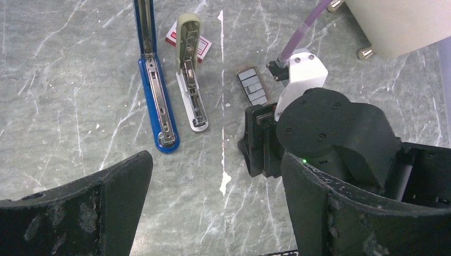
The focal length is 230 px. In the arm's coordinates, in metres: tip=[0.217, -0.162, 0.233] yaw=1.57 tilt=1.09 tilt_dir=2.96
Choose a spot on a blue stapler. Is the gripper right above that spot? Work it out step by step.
Blue stapler: pixel (165, 133)
Going straight down, the gripper lands at: (172, 162)
Gap right in the image ≈ -0.016 m
Gap up in the image ≈ 0.042 m
Image right, in the arm's axes = (cos(yaw), sin(yaw)) = (cos(1.57), sin(1.57)) = (0.001, 1.000)
Image up, in the arm's axes = (-sin(yaw), cos(yaw)) = (-1.000, 0.001)
Move = gap right × image right + gap up × image up = -0.016 × (0.001, 1.000) + 0.042 × (-1.000, 0.001) = (-0.042, -0.016) m
Goal = tip + move = (0.217, -0.162) + (-0.042, -0.016) = (0.175, -0.178) m
Length of the move = √((-0.042)² + (-0.016)²) = 0.045 m
Lined up (within 0.02 m)? 0.045 ≥ 0.02, so no
